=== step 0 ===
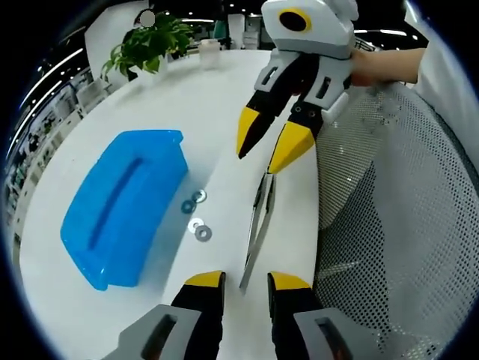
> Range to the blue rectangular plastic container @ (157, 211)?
Roughly 0.141 metres from the viewpoint.
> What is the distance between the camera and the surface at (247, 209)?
Depth: 0.159 metres.
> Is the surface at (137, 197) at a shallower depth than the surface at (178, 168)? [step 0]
yes
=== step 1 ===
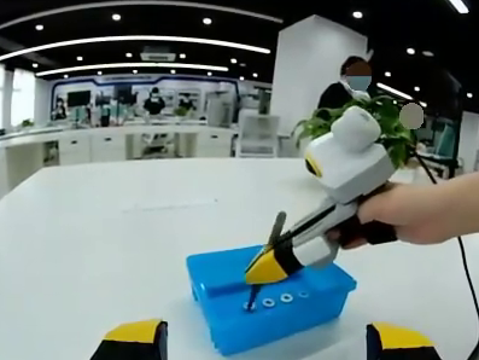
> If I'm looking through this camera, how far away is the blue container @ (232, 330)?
That's 0.195 metres.
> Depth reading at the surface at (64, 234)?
The depth is 0.405 metres.
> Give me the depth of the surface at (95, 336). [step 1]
0.204 metres or so.
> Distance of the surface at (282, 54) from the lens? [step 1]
3.625 metres.
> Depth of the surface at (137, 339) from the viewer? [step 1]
The depth is 0.080 metres.
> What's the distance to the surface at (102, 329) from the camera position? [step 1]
Looks like 0.217 metres.
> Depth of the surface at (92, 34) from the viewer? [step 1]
It's about 3.680 metres away.
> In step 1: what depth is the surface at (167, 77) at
4.910 metres from the camera.
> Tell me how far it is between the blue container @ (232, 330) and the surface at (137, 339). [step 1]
roughly 0.138 metres
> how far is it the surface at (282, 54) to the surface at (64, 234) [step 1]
roughly 3.953 metres
